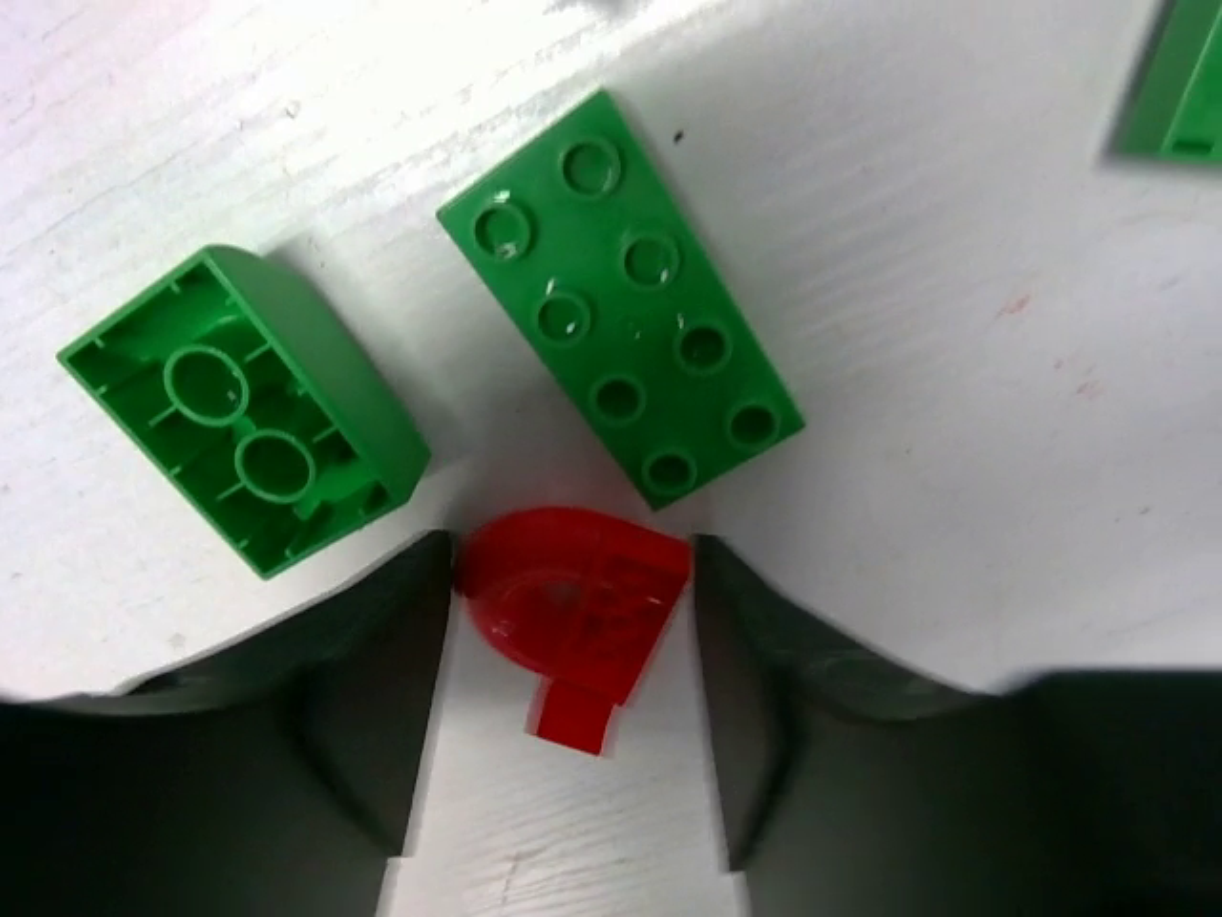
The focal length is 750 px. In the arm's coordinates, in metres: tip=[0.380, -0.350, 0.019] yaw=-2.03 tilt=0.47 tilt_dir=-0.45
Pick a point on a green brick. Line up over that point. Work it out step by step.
Green brick: pixel (1173, 123)
Spot straight below the gripper: (569, 550)
Offset right in the image: about 0.088 m
Offset up in the image: about 0.078 m
Image right, in the arm's axes = (cos(yaw), sin(yaw)) = (cos(-2.03), sin(-2.03)) = (-0.443, -0.896)
Image up, in the arm's axes = (-sin(yaw), cos(yaw)) = (0.896, -0.443)
Move = offset right * image right + offset up * image up = 0.088 * (-0.443, -0.896) + 0.078 * (0.896, -0.443) = (0.031, -0.113) m
Goal = tip + move = (0.380, -0.350) + (0.031, -0.113) = (0.411, -0.463) m
Length of the move = sqrt(0.031^2 + (-0.113)^2) = 0.117 m
Lined up before the move (within 0.02 m)? 0.117 >= 0.02, so no
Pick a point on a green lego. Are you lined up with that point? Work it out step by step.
Green lego: pixel (239, 383)
Spot straight below the gripper: (569, 550)
Offset right in the image: about -0.053 m
Offset up in the image: about 0.040 m
Image right, in the arm's axes = (cos(yaw), sin(yaw)) = (cos(-2.03), sin(-2.03)) = (-0.443, -0.896)
Image up, in the arm's axes = (-sin(yaw), cos(yaw)) = (0.896, -0.443)
Move = offset right * image right + offset up * image up = -0.053 * (-0.443, -0.896) + 0.040 * (0.896, -0.443) = (0.059, 0.030) m
Goal = tip + move = (0.380, -0.350) + (0.059, 0.030) = (0.439, -0.320) m
Length of the move = sqrt(0.059^2 + 0.030^2) = 0.066 m
Lined up (within 0.02 m)? 0.066 >= 0.02, so no
